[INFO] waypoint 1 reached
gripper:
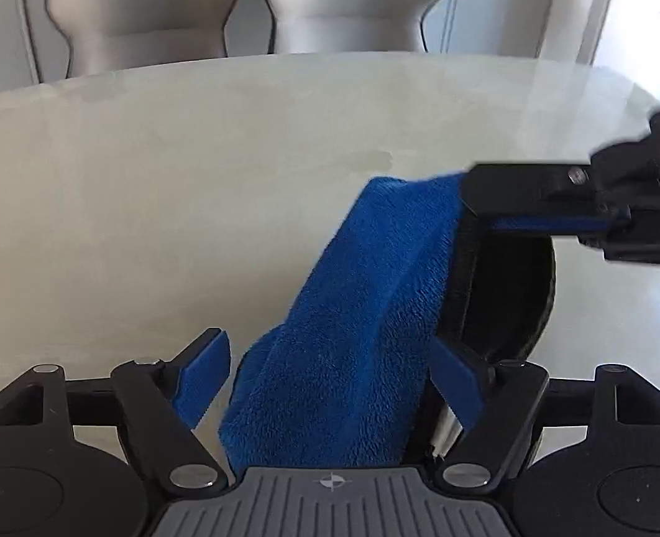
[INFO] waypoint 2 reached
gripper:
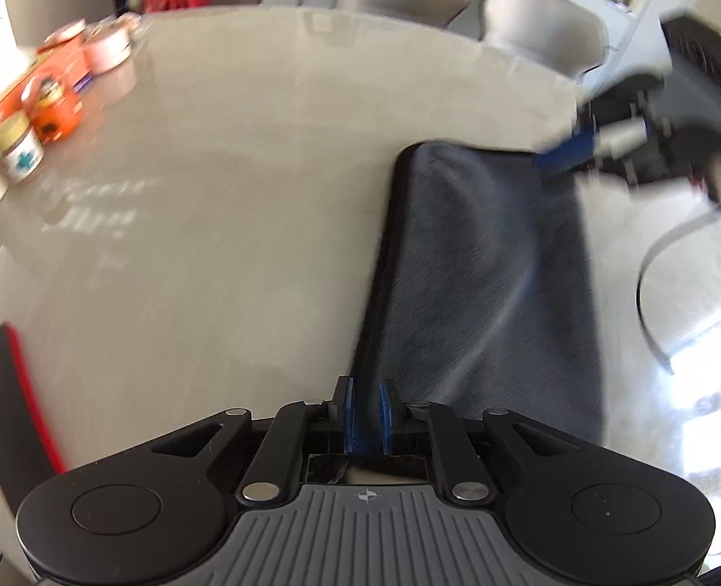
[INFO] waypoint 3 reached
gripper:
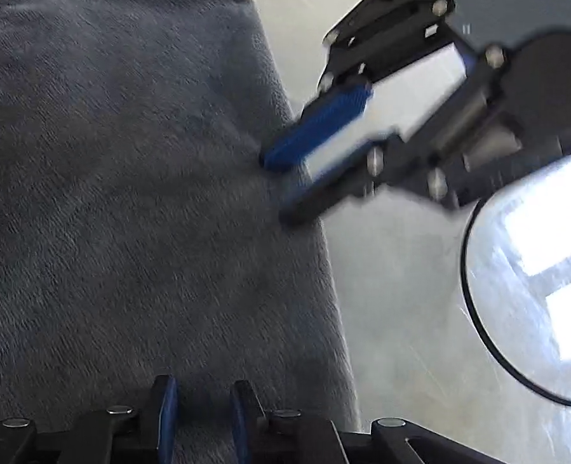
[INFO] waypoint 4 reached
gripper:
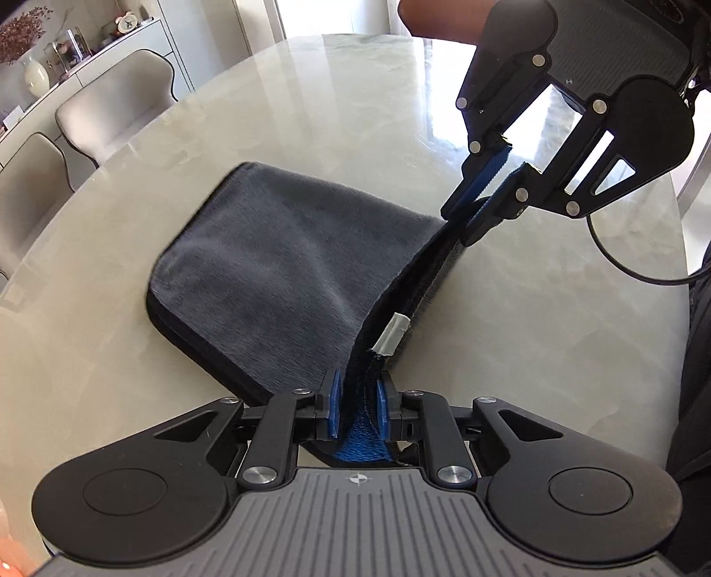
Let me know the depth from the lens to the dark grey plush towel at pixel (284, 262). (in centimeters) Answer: 26.5 centimetres
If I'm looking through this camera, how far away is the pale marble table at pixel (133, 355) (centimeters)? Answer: 25.4 centimetres
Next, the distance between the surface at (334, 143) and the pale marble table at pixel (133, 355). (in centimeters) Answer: 33.3 centimetres
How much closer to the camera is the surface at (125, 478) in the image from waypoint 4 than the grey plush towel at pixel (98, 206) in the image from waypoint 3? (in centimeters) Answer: 14.3 centimetres
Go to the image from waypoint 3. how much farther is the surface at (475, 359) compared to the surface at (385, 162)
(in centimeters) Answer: 4.9 centimetres
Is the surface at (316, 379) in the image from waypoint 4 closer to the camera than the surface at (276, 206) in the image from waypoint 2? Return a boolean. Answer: true
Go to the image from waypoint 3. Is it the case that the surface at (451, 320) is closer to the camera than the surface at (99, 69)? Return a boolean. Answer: false
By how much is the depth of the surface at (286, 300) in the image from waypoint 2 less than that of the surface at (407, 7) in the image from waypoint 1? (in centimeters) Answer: 70.5 centimetres
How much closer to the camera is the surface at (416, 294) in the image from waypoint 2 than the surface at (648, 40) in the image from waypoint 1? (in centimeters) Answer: 74.7 centimetres
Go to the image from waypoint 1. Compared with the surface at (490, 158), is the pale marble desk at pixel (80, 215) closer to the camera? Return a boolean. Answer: true
